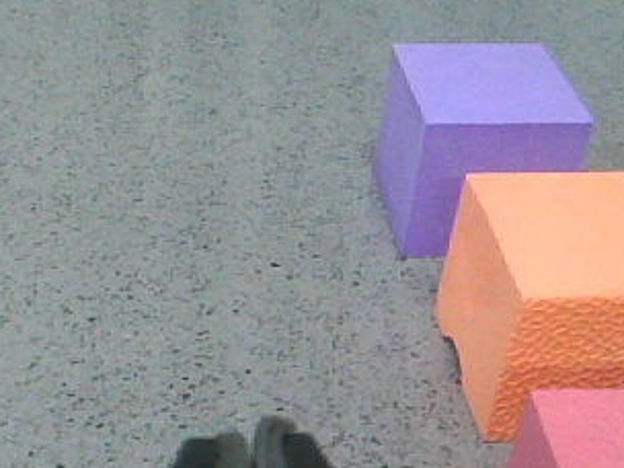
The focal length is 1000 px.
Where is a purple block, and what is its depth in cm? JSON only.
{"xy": [471, 107], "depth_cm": 36.0}
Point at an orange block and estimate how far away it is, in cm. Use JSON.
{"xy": [575, 282], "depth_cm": 28.6}
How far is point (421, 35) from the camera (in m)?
0.54
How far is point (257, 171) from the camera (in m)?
0.43
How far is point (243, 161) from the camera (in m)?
0.43
